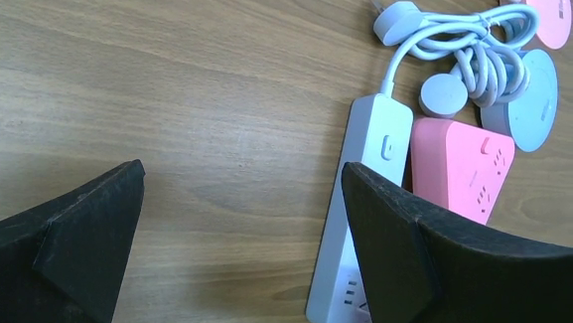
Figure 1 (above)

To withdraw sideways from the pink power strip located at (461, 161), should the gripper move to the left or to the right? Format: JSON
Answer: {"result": "left"}
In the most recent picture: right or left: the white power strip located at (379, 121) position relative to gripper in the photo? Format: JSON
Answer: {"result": "right"}
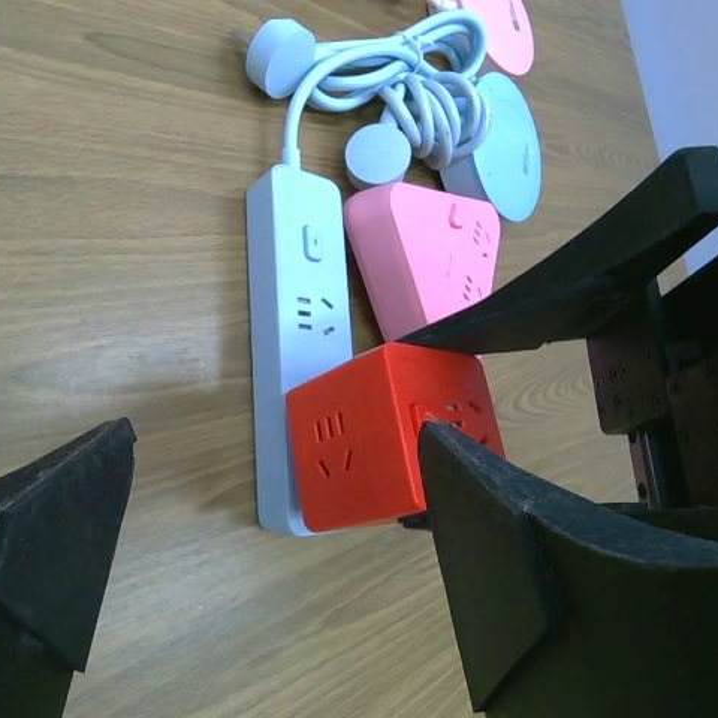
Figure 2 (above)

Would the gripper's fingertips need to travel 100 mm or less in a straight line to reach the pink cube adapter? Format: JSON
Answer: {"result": false}
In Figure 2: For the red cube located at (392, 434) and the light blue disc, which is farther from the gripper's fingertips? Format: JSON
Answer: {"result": "light blue disc"}
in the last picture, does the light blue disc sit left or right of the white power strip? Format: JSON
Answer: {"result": "right"}
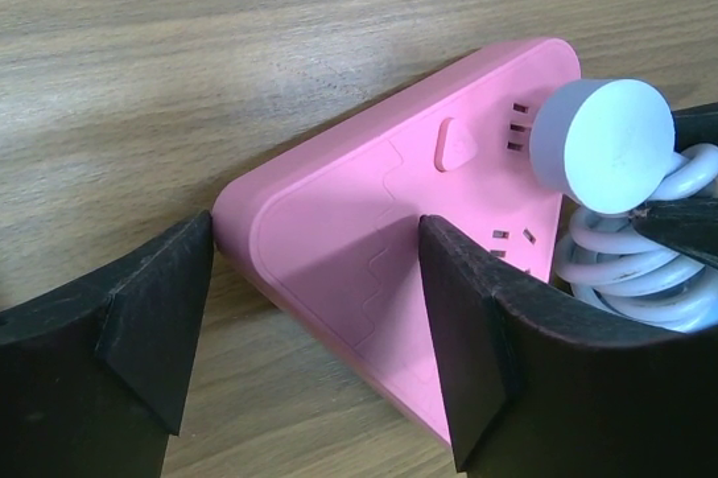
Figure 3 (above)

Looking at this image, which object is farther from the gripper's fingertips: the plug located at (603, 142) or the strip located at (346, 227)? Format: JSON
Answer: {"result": "plug"}
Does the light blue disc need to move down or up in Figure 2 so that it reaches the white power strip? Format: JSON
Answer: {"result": "down"}
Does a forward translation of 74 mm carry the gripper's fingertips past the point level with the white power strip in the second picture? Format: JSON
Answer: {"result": false}
